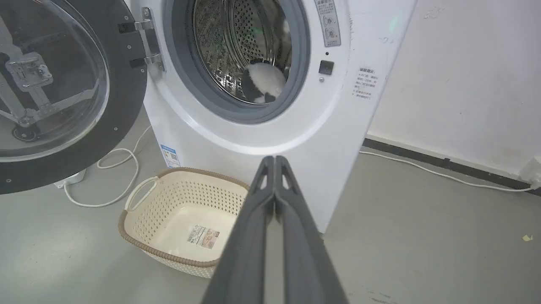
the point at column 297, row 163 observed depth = 48.1 centimetres
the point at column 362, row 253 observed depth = 58.8 centimetres
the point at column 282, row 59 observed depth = 75.1 centimetres
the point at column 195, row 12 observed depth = 48.1 centimetres
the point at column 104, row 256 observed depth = 55.5 centimetres
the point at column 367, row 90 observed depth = 32.8 centimetres
